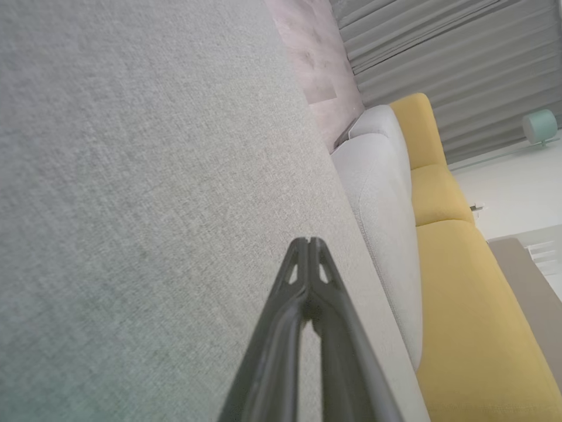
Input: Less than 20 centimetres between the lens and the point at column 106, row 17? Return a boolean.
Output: true
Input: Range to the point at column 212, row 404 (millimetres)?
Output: I'd say 129 millimetres.
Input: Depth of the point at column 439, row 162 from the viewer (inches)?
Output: Looks like 101.7 inches.
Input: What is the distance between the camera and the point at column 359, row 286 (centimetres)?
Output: Depth: 31.4 centimetres.
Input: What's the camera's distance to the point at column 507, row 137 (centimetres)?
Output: Close to 302.0 centimetres.
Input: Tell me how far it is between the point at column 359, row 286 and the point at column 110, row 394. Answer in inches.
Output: approx 10.3 inches
